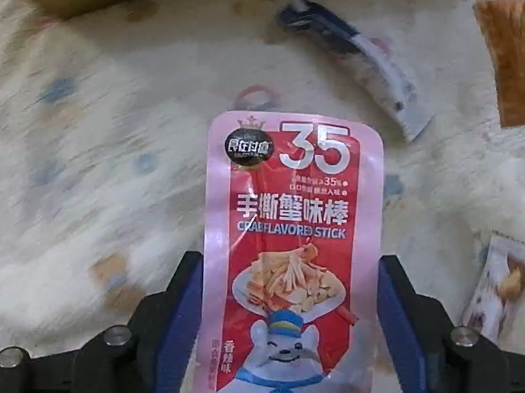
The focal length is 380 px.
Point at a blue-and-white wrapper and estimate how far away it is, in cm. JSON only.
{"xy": [360, 60], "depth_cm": 17.2}
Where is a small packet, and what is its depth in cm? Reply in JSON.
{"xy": [503, 283], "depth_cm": 15.6}
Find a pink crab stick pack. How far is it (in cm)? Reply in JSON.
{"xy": [292, 258], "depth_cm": 11.3}
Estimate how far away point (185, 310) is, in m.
0.09
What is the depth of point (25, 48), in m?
0.17
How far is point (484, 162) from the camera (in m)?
0.18
